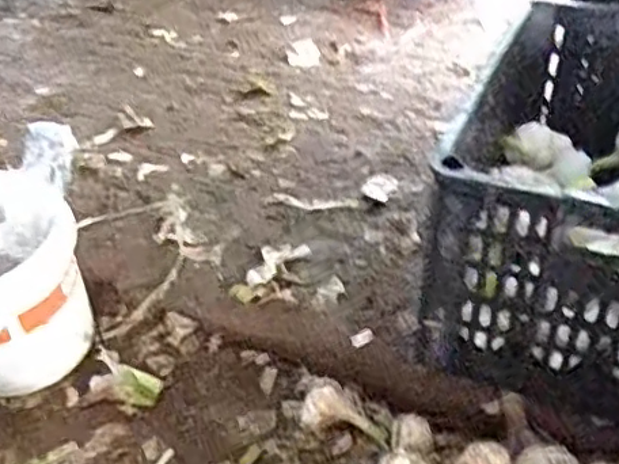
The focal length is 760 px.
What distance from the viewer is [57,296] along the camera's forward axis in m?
0.807

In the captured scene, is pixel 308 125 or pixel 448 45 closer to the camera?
pixel 308 125

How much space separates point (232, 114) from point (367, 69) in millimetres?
281

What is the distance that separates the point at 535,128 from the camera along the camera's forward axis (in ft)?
3.056

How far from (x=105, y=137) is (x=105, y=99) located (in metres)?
0.144

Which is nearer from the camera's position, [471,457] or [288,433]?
[471,457]

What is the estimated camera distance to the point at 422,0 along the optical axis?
172.1 cm

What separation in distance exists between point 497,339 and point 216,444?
0.308 m

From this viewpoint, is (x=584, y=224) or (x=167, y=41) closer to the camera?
(x=584, y=224)

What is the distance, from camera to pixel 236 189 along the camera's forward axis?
1058mm

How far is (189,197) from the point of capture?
3.304 ft

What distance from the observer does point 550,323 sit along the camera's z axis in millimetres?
680

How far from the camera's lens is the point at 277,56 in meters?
1.393

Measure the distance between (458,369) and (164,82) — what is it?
0.788 metres

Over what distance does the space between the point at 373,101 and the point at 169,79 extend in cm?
36.9

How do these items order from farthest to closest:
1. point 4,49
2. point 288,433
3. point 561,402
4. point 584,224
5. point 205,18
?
point 205,18, point 4,49, point 288,433, point 561,402, point 584,224

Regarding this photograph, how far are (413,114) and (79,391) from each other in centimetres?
66.9

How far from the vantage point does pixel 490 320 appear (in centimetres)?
70.6

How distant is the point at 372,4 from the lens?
5.480ft

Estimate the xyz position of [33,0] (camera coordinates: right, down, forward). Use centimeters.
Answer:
(-61.3, -51.3, 168.5)

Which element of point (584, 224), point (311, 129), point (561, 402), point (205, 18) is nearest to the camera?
point (584, 224)

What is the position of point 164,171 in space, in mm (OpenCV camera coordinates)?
(-202, -84, 1062)

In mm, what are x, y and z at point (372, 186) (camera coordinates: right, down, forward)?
(85, -61, 1034)
